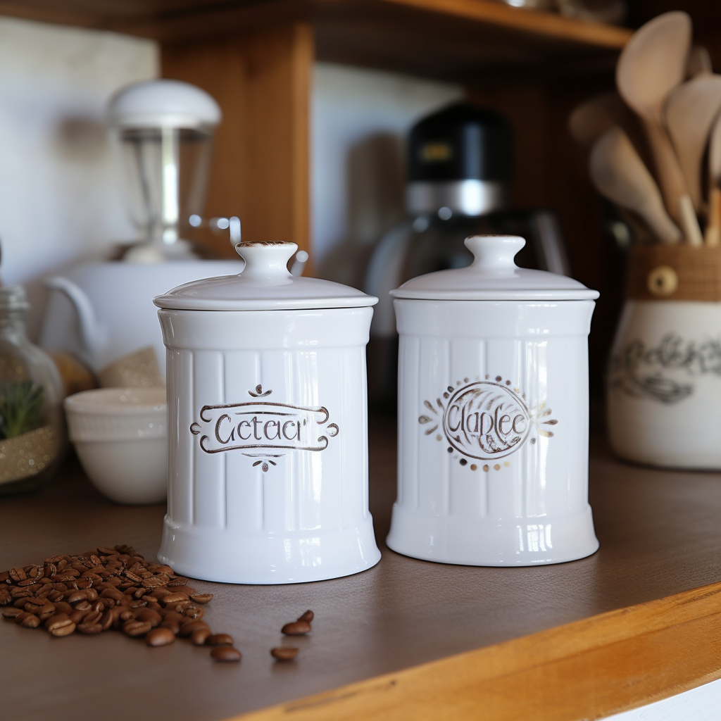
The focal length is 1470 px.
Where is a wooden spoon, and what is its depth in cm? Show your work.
Pixel: (650, 93)
Opposite edges: (650, 22), (689, 241)
Size in the image = √((689 - 650)² + (241 - 22)²) = 222 px
Physical size ≈ 14.1 cm
Depth = focal length × physical size / size in the image = 1470 × 14.1 / 222 = 93.4 cm
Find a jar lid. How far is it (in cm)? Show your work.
Pixel: (263, 287)
Opposite edges: (153, 300), (376, 298)
Size in the image = √((376 - 153)² + (300 - 298)²) = 223 px
Physical size ≈ 10.4 cm
Depth = focal length × physical size / size in the image = 1470 × 10.4 / 223 = 68.6 cm
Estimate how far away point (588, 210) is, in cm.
118.6
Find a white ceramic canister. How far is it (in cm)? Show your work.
Pixel: (267, 424)
Opposite edges: (264, 245), (270, 582)
Size in the image = √((270 - 264)² + (582 - 245)²) = 337 px
Physical size ≈ 15.7 cm
Depth = focal length × physical size / size in the image = 1470 × 15.7 / 337 = 68.5 cm
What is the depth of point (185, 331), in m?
0.687
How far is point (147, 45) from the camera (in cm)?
105.8
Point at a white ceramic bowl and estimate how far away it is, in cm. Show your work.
Pixel: (121, 441)
Opposite edges: (98, 388), (148, 502)
Size in the image = √((148 - 98)² + (502 - 388)²) = 124 px
Physical size ≈ 6.9 cm
Depth = focal length × physical size / size in the image = 1470 × 6.9 / 124 = 81.8 cm
